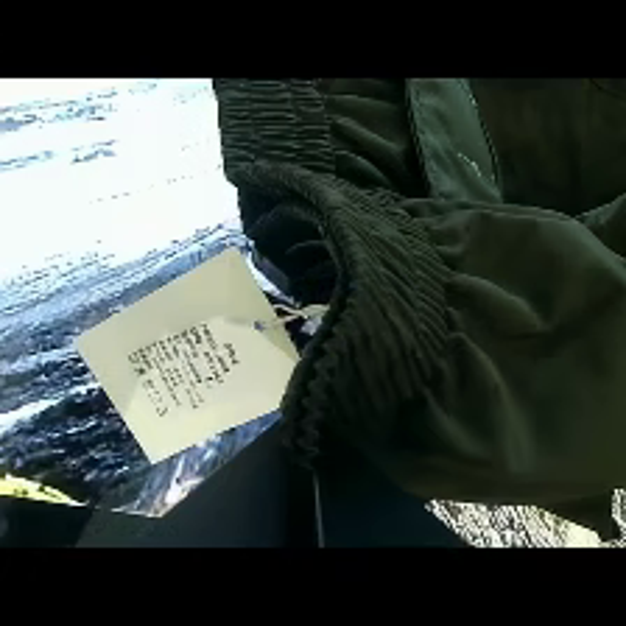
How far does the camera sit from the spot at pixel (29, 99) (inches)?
13.0 inches
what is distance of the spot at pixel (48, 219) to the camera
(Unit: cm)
33.0 centimeters
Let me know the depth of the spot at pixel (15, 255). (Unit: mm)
322 millimeters
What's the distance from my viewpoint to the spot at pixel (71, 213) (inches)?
13.2 inches
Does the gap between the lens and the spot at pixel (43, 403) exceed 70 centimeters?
No
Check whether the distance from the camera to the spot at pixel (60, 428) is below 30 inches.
Yes
